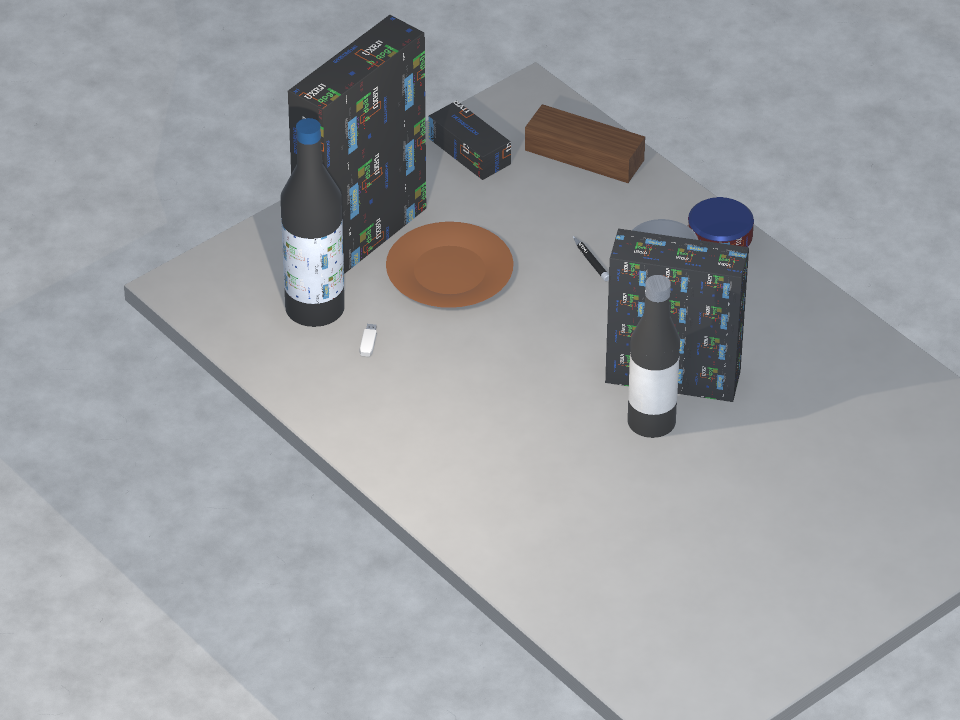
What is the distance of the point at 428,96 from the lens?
6.137 m

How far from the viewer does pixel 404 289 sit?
192.84 inches

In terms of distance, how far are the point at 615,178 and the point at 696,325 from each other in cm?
43.6

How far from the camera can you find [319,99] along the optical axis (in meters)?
4.728

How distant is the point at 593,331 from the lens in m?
4.862

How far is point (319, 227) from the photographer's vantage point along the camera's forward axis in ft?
15.591

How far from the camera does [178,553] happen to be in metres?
5.412

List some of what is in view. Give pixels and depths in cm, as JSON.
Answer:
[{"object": "block", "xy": [585, 143], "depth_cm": 506.2}, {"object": "bottle", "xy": [654, 364], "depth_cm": 463.8}]

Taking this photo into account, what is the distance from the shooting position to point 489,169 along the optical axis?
506.7cm

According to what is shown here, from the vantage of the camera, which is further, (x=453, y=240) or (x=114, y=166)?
(x=114, y=166)

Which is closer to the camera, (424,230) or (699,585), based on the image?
(699,585)

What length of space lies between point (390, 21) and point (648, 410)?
60.1cm

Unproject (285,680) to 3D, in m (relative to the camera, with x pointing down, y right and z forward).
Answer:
(0.438, -0.266, 5.241)

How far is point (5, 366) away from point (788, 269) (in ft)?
4.368

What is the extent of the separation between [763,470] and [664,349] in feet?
0.659

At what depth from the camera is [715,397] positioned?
4.770 metres

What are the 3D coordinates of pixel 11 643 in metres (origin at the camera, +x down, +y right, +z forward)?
(0.391, -0.646, 5.289)
